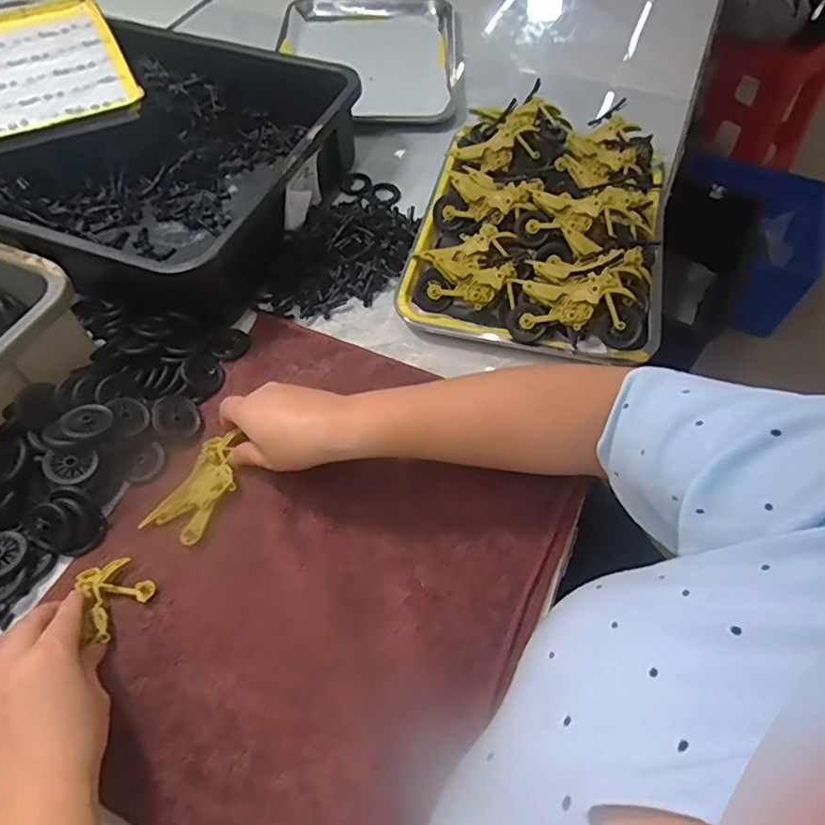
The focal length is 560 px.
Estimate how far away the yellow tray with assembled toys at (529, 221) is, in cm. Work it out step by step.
Opposite edges: (536, 82), (538, 351)
Actual span ≈ 28.8 cm
Apparent span = √((538 - 536)² + (351 - 82)²) = 269 px
Depth = focal length · actual span / apparent span = 560 · 28.8 / 269 = 60.0 cm
